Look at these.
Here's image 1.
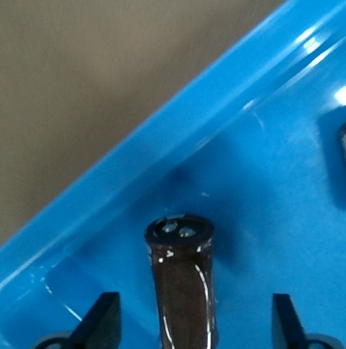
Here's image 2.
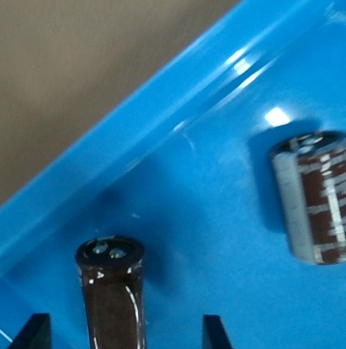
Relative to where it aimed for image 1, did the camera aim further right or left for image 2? Right
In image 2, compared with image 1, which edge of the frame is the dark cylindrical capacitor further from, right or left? Right
